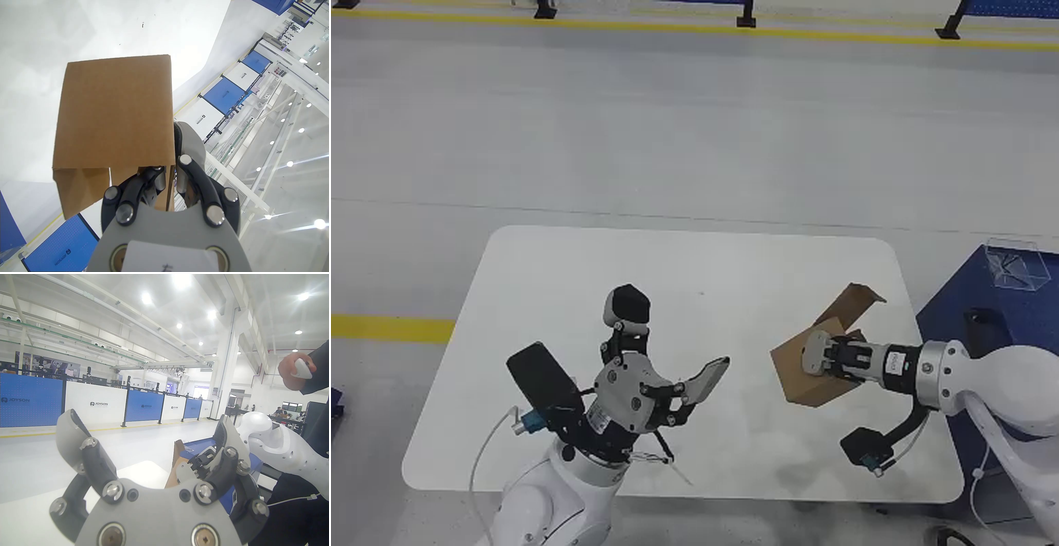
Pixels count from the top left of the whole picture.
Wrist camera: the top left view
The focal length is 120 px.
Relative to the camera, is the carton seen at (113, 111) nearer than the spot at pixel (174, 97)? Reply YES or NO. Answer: YES.
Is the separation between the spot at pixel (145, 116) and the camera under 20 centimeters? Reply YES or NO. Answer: YES.
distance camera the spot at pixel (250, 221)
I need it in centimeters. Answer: 367.0 centimeters, roughly.
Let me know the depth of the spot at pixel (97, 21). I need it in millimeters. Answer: I'd say 221 millimeters.
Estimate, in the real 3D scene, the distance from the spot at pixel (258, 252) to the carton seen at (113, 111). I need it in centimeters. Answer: Best guess: 485.8 centimeters.
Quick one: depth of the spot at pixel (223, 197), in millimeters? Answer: Close to 71 millimeters.
